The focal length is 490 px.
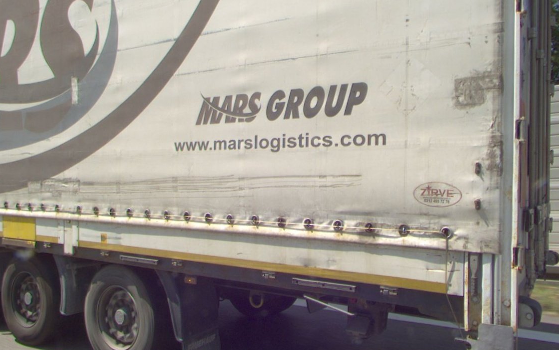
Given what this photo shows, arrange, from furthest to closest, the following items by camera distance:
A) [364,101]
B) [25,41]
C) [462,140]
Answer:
[25,41]
[364,101]
[462,140]

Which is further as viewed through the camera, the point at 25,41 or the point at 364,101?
the point at 25,41

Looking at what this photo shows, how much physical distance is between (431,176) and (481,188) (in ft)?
0.83

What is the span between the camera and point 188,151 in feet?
11.5

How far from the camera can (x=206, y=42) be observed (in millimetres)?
3395

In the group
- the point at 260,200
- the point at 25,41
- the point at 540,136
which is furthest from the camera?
the point at 25,41

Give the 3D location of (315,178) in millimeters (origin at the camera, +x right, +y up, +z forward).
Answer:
(214, -18, 2957)

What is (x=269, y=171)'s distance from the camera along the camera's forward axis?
10.4 ft

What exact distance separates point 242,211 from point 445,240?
4.27ft

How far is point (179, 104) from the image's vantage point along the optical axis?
3543mm

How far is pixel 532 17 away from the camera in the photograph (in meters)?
2.41

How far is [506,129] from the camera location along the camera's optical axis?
2.44 meters

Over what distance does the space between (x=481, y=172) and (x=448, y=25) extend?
29.6 inches

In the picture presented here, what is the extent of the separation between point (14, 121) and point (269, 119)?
290 centimetres

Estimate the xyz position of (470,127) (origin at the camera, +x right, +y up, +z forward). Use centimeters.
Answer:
(97, 23, 253)

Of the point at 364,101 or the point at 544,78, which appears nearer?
the point at 544,78

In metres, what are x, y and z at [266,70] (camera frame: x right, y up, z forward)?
(-0.08, 0.65, 3.17)

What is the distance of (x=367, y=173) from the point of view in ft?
9.23

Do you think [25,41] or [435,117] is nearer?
[435,117]

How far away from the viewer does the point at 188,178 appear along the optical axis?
3.49m

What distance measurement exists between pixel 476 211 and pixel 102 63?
3065 millimetres

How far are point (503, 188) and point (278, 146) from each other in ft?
4.21

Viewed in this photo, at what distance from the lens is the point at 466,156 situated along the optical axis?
256 centimetres
